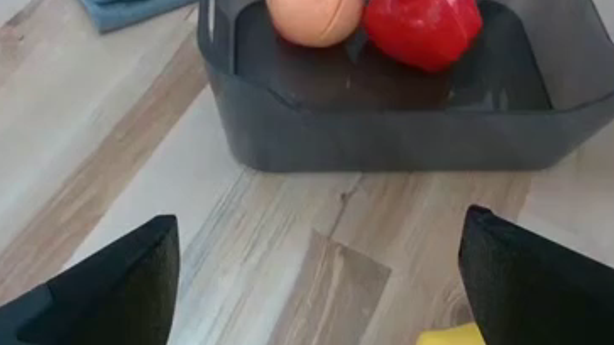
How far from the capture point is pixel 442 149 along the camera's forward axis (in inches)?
10.27

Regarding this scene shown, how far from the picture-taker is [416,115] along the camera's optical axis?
0.231 m

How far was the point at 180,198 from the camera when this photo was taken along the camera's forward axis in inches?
10.42

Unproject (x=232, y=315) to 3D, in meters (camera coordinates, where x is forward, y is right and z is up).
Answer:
(0.240, -0.033, -0.062)

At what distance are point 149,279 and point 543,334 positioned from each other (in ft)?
0.193

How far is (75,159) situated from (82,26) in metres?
0.094

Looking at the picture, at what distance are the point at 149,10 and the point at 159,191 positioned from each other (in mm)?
120

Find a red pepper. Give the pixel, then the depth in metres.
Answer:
(422,10), 0.274 metres

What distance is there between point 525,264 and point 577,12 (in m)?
0.250

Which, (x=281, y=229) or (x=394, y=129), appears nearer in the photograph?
(x=394, y=129)

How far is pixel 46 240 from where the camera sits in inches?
9.79

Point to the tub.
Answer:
(430, 109)

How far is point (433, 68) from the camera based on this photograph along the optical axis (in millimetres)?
297

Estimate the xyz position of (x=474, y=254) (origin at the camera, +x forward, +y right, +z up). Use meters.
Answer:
(0.102, 0.030, -0.015)

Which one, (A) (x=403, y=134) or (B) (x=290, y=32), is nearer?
(A) (x=403, y=134)

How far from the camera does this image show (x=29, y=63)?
11.73 inches

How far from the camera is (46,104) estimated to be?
0.285 meters

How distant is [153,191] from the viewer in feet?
0.871

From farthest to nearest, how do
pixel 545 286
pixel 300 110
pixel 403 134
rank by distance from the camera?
pixel 403 134 → pixel 300 110 → pixel 545 286
